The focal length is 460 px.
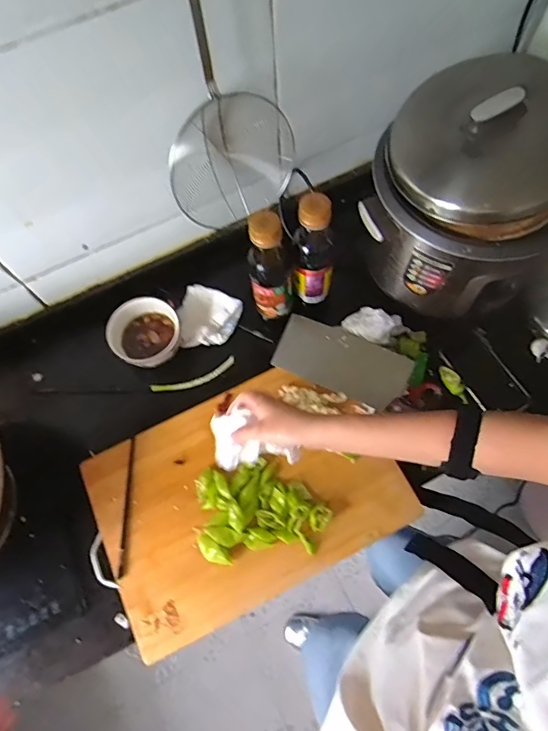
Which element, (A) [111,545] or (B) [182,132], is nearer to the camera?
(B) [182,132]

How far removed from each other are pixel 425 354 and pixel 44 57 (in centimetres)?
65.8

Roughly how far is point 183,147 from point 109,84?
0.113 m

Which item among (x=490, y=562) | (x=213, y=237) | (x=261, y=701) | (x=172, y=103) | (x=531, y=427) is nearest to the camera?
(x=531, y=427)

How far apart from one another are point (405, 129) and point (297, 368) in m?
0.383

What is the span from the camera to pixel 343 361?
75.1 cm

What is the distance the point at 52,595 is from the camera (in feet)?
2.164

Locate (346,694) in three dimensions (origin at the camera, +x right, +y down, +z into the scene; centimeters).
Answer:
(7.9, 35.8, 49.8)

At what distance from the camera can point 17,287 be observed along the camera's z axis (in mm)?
726

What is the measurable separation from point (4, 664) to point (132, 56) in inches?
31.65

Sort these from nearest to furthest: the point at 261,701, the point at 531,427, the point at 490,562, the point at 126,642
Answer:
the point at 531,427
the point at 490,562
the point at 126,642
the point at 261,701

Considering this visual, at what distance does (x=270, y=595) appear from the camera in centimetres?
63.6

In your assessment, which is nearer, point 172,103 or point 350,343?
point 172,103

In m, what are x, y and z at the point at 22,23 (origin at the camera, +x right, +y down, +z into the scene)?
(-0.248, -0.336, 0.450)

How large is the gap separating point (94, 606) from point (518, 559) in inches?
22.57

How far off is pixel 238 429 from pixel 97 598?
349 mm

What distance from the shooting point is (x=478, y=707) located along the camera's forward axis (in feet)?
1.007

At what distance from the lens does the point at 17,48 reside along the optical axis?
18.62 inches

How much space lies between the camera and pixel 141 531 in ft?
2.199

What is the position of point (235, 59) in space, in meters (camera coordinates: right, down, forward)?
(-0.049, -0.389, 0.581)

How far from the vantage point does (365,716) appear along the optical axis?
0.467 m

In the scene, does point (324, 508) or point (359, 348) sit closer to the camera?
point (324, 508)

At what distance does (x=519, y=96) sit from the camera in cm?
52.4
